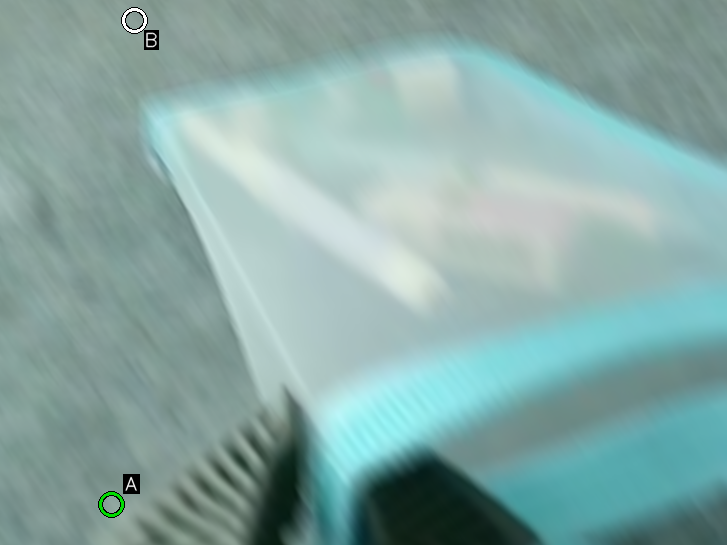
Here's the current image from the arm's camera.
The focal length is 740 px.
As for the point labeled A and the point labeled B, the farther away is the point labeled B.
